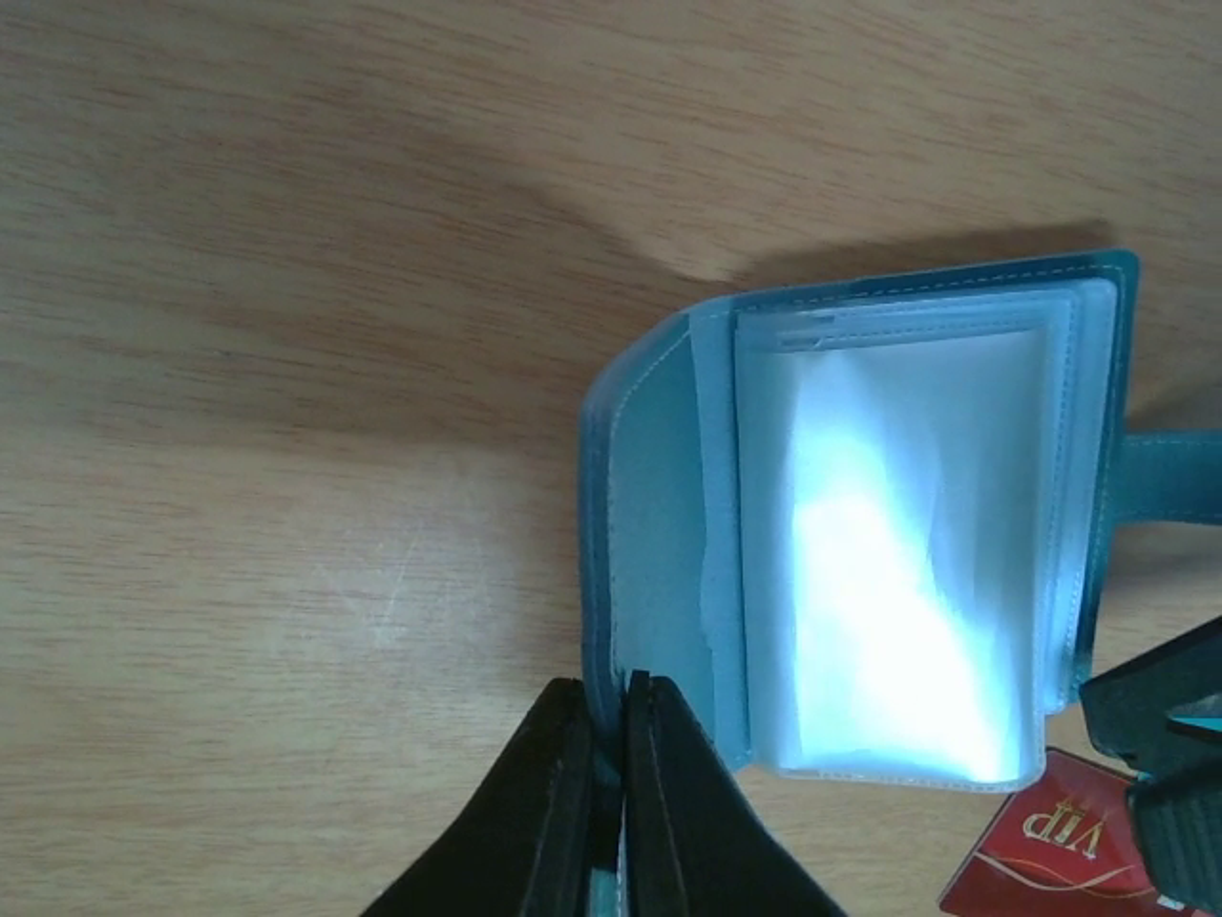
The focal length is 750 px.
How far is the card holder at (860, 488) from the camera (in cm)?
15.0
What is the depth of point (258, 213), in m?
0.117
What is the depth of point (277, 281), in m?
0.121
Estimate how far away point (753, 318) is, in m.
0.132
